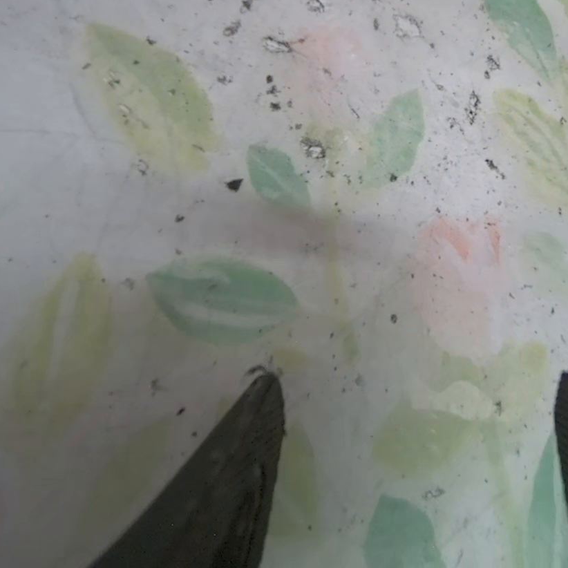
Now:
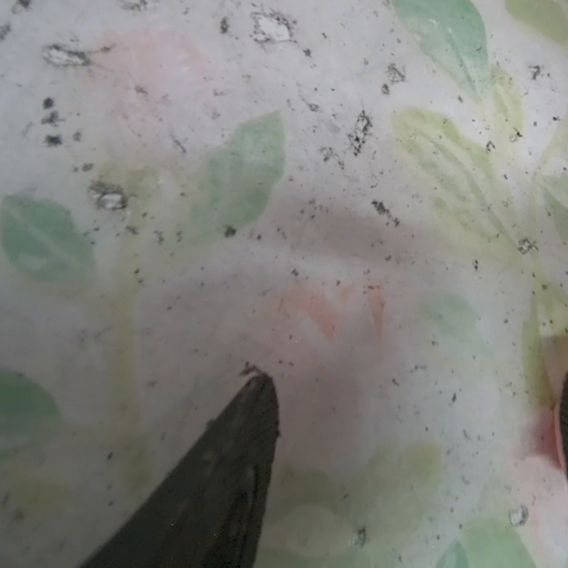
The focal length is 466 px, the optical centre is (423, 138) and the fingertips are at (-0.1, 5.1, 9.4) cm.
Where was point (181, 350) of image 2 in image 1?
[369, 263]
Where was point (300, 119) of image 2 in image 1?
[432, 95]
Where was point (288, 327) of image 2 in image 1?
[437, 250]
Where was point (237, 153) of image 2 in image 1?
[392, 119]
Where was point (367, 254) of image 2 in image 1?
[485, 199]
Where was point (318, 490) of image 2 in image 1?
[467, 371]
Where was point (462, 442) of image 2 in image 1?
[561, 344]
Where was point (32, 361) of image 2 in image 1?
[277, 264]
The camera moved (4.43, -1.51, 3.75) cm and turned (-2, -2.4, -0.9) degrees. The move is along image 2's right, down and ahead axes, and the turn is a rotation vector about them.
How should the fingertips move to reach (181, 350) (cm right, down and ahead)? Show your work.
Same point in image 1: (369, 263)
Lens distortion: small
With the camera's turn undone = (369, 263) rotated by (2, 2.4, 0.9) degrees = (387, 245)
Parallax in x = 387 - 181 = 206 px
Pixels from centre = 387 - 423 = -36 px
Depth = (focal length * move right - pixels from centre * move ahead) / parallax = (466 * 4.43 - (-36) * 3.75) / 206 = (2064.38 - (-135)) / 206 = 2199.38 / 206 = 10.7 cm
Right of the camera: about -5.6 cm
Down from the camera: about 4.6 cm
Offset = (right, down, depth) - fingertips = (-5.6, 4.6, 10.7) - (-0.1, 5.1, 9.4) = (-5.5, -0.5, 1.3) cm
Between the fingers? no
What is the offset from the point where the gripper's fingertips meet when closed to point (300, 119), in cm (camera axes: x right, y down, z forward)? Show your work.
Same point in image 1: (432, 95)
Lens distortion: small
With the camera's turn undone = (432, 95) rotated by (2, 2.4, 0.9) degrees = (452, 79)
Parallax in x = 452 - 300 = 152 px
Pixels from centre = 452 - 423 = 29 px
Depth = (focal length * move right - pixels from centre * move ahead) / parallax = (466 * 4.43 - 29 * 3.75) / 152 = (2064.38 - 108.75) / 152 = 1955.63 / 152 = 12.9 cm
Right of the camera = (x - centre x) * depth / focal length = (300 - 423) * 12.9 / 466 = -3.4 cm
Down from the camera = (y - centre y) * depth / focal length = (119 - 138) * 12.9 / 466 = -0.5 cm
Offset = (right, down, depth) - fingertips = (-3.4, -0.5, 12.9) - (-0.1, 5.1, 9.4) = (-3.3, -5.6, 3.5) cm
Between the fingers? no
